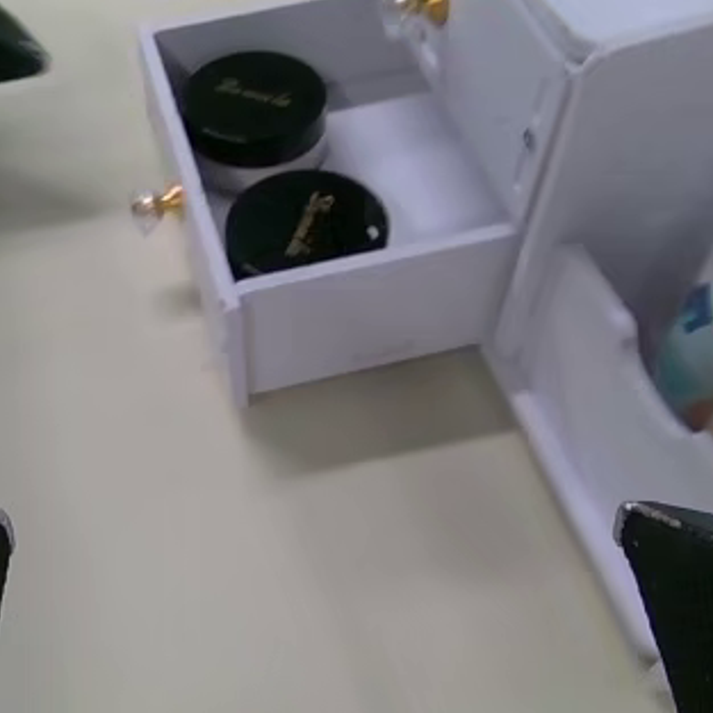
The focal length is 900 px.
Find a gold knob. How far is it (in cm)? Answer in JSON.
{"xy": [427, 5], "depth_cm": 26.9}
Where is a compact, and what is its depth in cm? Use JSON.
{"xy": [306, 217], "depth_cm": 28.8}
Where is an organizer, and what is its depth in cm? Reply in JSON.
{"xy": [559, 87], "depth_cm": 21.7}
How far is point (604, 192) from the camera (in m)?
0.242
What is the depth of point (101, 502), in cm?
28.5
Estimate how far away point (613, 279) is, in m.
0.270
